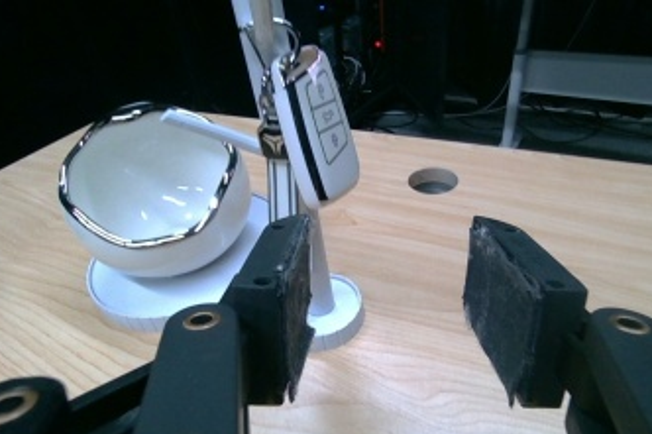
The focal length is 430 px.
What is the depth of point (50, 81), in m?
1.212
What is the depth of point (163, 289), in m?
0.328
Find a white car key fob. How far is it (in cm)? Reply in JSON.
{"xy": [323, 154], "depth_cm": 18.5}
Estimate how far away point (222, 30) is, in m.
1.461
